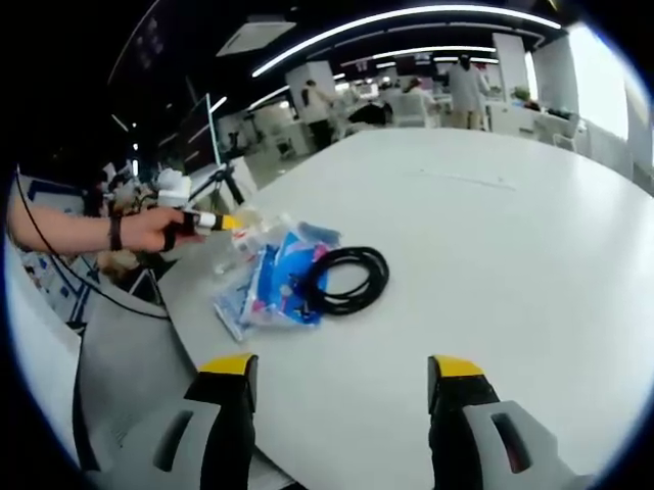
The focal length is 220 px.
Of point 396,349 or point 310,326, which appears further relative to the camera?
point 310,326

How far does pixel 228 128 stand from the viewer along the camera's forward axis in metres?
3.736

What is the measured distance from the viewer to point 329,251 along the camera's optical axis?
0.991ft

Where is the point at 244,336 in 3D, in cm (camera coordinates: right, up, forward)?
(-11.6, -10.4, 24.3)

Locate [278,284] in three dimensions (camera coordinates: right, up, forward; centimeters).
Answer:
(-7.2, -3.7, 26.0)

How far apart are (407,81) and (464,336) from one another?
3.190 meters

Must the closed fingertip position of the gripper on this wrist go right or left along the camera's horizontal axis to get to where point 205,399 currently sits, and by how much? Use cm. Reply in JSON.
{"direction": "left", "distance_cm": 6.3}

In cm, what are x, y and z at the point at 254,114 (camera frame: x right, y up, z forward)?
(-176.5, 302.3, 374.1)

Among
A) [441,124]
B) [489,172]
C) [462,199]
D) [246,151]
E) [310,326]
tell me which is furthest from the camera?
[246,151]

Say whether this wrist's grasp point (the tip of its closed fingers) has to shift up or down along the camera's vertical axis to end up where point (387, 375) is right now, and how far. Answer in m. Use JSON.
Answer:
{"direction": "down", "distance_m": 0.058}

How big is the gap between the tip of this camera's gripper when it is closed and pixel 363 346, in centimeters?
8.9

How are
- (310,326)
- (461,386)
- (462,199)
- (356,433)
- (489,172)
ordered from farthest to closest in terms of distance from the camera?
(489,172) > (462,199) > (310,326) > (356,433) > (461,386)

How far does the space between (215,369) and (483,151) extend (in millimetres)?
767

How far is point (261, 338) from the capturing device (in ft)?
0.805

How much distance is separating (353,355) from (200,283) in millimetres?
345

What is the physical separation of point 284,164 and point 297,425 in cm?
402.7

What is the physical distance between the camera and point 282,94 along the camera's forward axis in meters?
3.589

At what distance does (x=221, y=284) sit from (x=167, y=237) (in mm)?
139

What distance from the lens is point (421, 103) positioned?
1.945 m

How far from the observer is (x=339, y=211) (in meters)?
0.423

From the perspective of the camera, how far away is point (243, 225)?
0.411 meters

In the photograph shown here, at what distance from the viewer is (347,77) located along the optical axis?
2618 millimetres

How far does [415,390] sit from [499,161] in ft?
1.973

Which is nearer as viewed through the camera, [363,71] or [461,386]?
[461,386]

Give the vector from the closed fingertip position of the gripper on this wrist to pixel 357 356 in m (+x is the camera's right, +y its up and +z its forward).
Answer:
(0.009, -0.048, 0.072)

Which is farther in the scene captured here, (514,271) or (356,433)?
(514,271)

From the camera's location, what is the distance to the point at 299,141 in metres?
3.644
